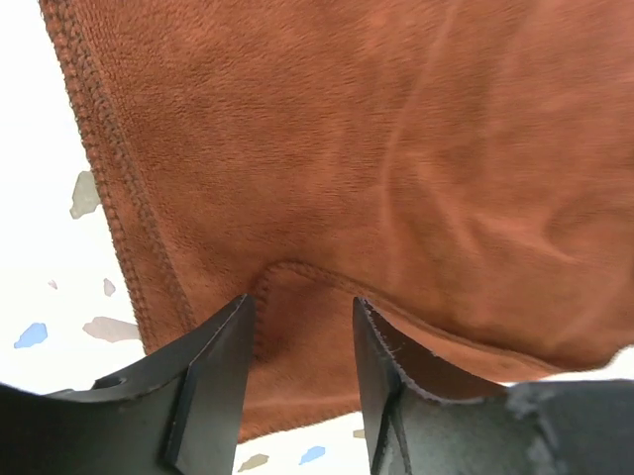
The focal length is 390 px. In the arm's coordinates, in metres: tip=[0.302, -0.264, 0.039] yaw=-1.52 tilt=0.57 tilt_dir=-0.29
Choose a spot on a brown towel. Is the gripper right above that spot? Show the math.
Brown towel: at (421, 157)
Going straight down, the gripper lands at: (294, 283)
Error right in the picture: about 0.056 m
Error up in the picture: about 0.052 m
Picture right, in the arm's axes = (cos(yaw), sin(yaw)) = (cos(-1.52), sin(-1.52)) = (0.051, -0.999)
Picture up, in the arm's axes = (-sin(yaw), cos(yaw)) = (0.999, 0.051)
Move = error right * picture right + error up * picture up = 0.056 * (0.051, -0.999) + 0.052 * (0.999, 0.051) = (0.055, -0.053) m
Goal = tip + move = (0.302, -0.264) + (0.055, -0.053) = (0.357, -0.317) m
Length of the move = sqrt(0.055^2 + (-0.053)^2) = 0.076 m
Lined up (within 0.02 m)? 0.076 >= 0.02, so no
